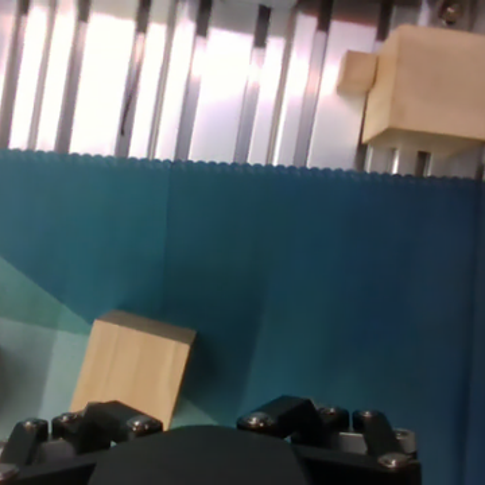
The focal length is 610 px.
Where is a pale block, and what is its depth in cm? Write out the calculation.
Position in the image: (431, 96)
Edges: (424, 150), (441, 29)
Size in pixels = sqrt((441 - 424)^2 + (150 - 29)^2) = 122 px
Real size ≈ 7.3 cm
Depth = focal length * real size / size in pixels = 610 * 7.3 / 122 = 36.5 cm
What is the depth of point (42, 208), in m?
0.407
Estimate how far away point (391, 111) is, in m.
0.348
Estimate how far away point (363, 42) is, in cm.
40.6
